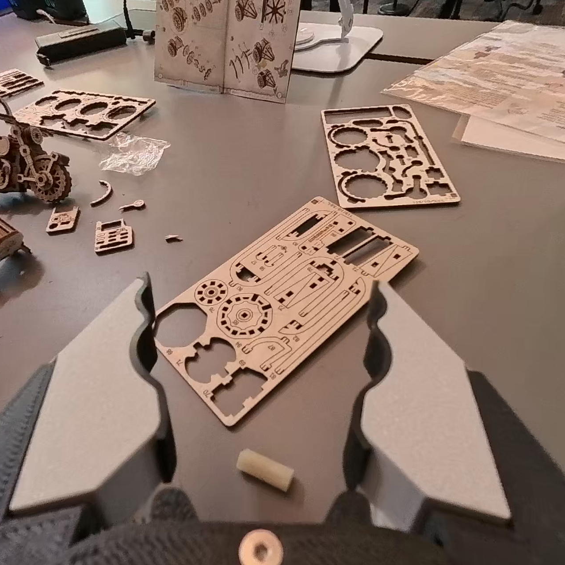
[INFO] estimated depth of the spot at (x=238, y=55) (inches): 16.4
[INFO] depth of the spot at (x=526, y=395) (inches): 7.1
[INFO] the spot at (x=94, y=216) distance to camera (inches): 11.5
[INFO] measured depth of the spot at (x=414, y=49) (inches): 19.7
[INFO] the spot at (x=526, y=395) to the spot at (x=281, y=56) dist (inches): 15.2
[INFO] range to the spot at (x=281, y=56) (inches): 15.7
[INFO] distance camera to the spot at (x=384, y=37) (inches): 21.0
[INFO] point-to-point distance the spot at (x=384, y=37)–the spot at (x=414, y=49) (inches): 2.3
